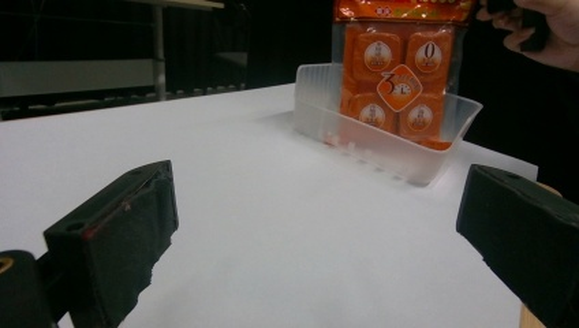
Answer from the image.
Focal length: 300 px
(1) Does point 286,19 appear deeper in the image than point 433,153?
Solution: yes
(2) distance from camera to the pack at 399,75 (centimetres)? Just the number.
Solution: 39.2
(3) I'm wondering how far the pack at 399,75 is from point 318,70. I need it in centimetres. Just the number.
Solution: 12.9
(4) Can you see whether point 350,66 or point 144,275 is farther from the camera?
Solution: point 350,66
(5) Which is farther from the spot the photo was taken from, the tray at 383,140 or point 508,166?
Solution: point 508,166
